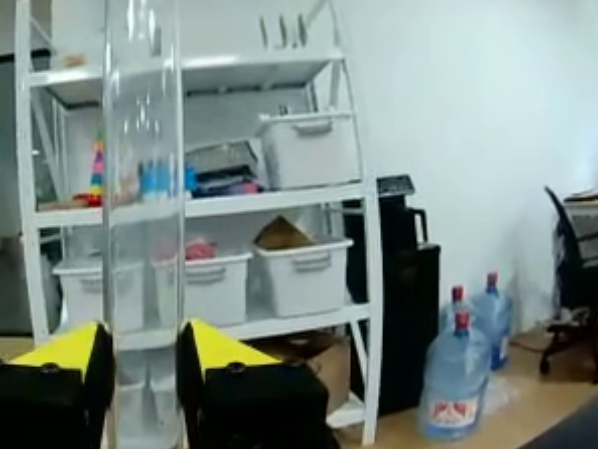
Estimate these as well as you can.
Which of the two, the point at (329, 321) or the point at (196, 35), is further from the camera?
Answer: The point at (196, 35).
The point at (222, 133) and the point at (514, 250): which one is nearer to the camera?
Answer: The point at (222, 133).
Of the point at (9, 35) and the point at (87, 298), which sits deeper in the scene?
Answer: The point at (9, 35).
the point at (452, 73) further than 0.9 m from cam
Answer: Yes.
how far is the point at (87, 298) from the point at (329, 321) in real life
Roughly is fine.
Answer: About 0.8 m.
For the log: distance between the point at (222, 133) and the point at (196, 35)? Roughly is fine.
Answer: About 0.5 m.
